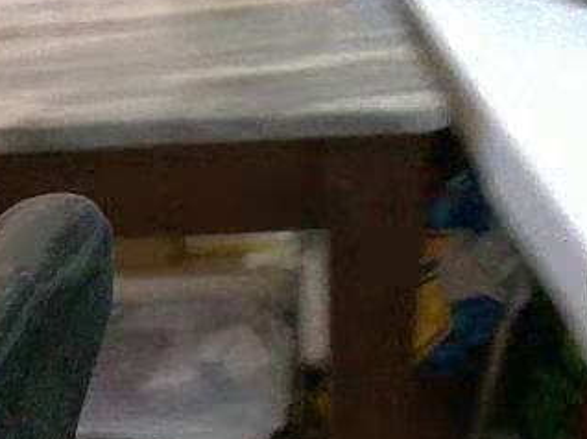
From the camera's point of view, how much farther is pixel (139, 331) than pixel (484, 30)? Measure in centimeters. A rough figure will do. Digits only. 44
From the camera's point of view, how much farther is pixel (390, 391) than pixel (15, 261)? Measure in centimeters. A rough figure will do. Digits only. 46
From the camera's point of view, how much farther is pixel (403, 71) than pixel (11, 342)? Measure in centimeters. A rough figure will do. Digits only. 38
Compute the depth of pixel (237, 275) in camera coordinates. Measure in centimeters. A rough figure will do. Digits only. 102
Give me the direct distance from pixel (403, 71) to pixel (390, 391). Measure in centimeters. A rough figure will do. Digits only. 24
